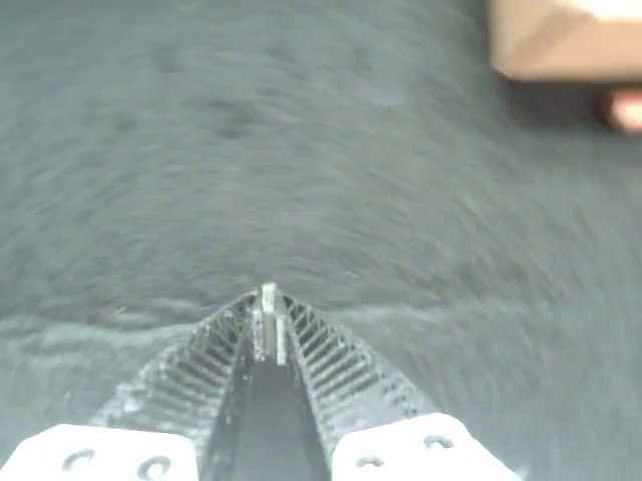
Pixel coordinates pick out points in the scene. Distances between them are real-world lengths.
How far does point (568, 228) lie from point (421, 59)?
0.214 ft

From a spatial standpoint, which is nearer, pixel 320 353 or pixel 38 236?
pixel 320 353

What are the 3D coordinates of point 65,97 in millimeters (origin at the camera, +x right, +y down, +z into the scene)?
(-69, -39, 129)

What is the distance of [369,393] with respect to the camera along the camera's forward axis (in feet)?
0.289

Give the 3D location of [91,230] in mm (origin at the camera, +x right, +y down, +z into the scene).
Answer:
(-62, -1, 129)

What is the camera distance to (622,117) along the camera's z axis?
0.437ft

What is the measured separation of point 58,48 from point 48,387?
95 millimetres

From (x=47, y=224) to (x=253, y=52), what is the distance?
0.248 ft

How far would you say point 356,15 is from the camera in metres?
0.132

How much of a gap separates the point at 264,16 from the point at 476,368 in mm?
118

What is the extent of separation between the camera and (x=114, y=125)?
0.424ft

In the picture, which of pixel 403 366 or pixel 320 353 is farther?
pixel 403 366

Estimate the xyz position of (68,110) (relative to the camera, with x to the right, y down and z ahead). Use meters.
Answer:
(-0.069, -0.035, 0.129)

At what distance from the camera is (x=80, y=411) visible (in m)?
0.127

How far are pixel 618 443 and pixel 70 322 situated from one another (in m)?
0.162

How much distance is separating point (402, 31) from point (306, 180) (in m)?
0.052

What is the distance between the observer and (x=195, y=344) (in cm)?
10.0

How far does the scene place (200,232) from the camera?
129 millimetres

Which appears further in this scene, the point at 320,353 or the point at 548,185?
the point at 548,185

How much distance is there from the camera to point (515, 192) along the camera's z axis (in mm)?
133

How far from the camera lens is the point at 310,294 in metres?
0.131
